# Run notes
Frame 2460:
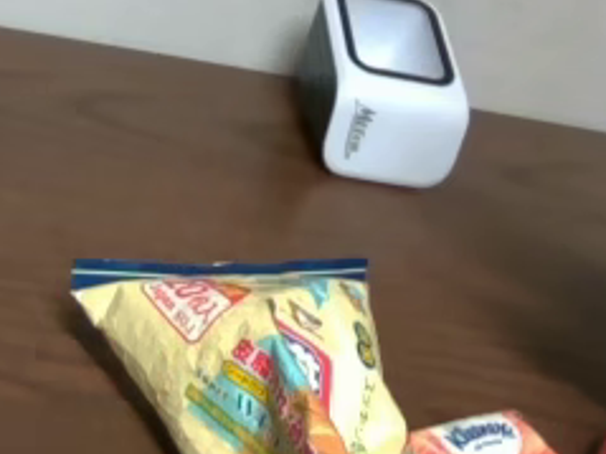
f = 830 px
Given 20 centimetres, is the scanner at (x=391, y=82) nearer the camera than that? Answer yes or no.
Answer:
no
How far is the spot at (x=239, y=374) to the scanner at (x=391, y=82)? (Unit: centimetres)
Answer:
27.3 centimetres
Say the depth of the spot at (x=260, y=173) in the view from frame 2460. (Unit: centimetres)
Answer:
50.7 centimetres
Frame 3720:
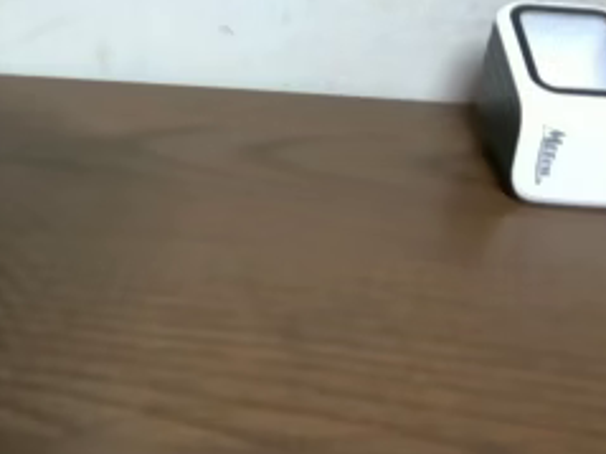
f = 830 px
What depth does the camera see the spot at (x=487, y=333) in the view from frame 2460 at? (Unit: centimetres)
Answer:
44.3 centimetres
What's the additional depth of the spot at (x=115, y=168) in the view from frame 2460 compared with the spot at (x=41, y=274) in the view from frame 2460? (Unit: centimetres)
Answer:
9.3 centimetres
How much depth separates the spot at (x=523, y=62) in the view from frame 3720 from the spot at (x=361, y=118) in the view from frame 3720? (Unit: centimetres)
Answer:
8.2 centimetres
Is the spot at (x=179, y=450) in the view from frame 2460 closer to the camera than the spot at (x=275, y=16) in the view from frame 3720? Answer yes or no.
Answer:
yes
